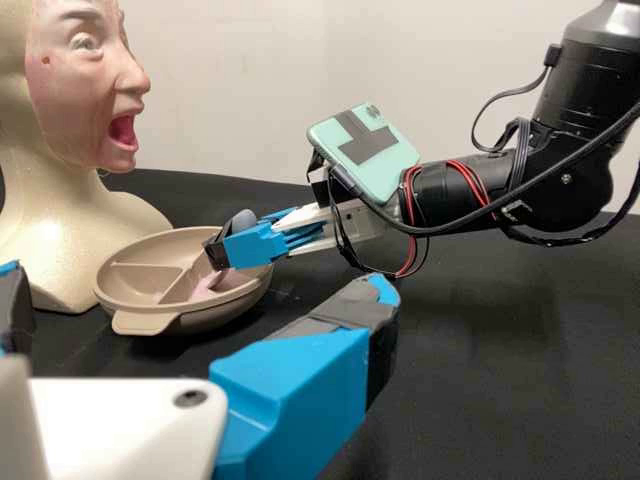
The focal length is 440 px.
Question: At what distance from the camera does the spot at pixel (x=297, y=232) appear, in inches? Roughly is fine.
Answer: 15

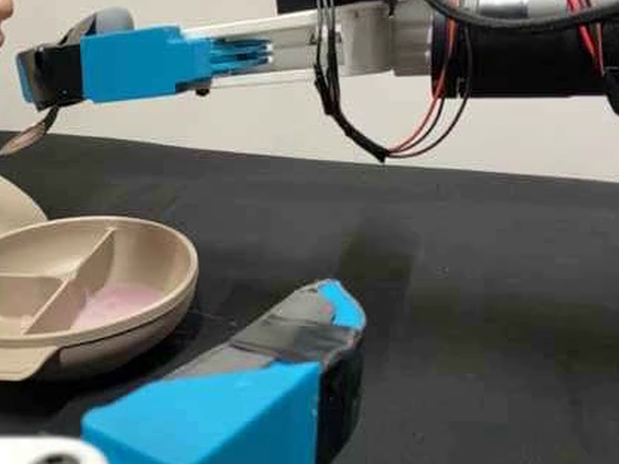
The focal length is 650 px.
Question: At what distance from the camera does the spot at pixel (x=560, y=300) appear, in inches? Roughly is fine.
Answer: 18

